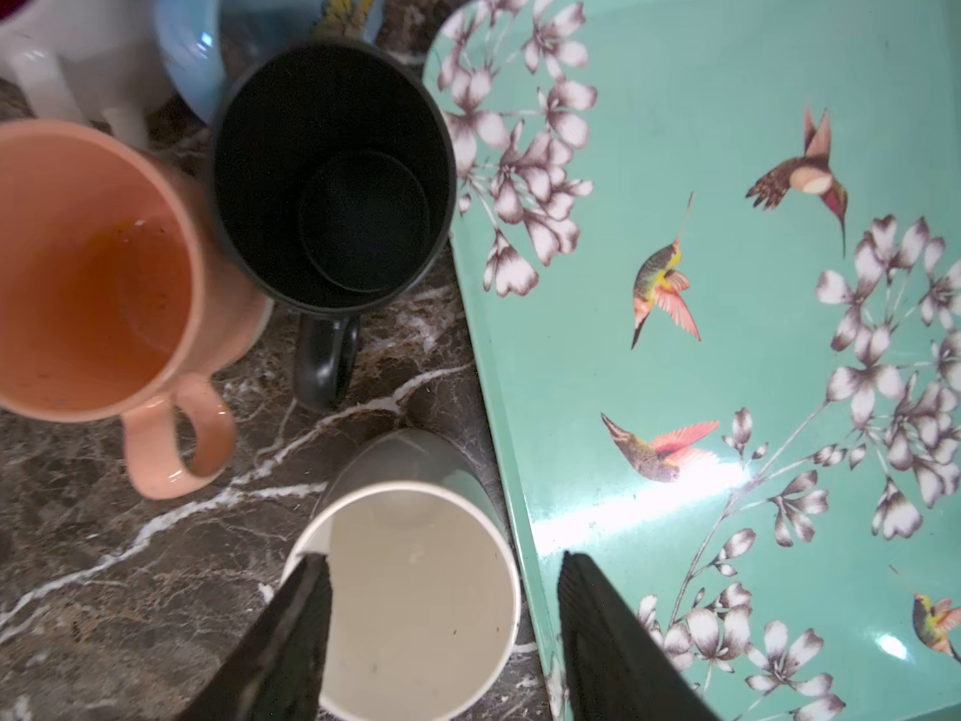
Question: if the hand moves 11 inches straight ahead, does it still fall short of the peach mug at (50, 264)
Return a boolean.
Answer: false

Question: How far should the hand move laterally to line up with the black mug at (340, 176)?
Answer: 2.1 inches left

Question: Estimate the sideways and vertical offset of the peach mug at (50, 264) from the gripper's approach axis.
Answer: 6.4 inches left, then 1.2 inches up

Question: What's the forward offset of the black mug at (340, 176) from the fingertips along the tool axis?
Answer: 6.7 inches

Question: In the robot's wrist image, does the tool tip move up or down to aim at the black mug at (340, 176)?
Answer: up

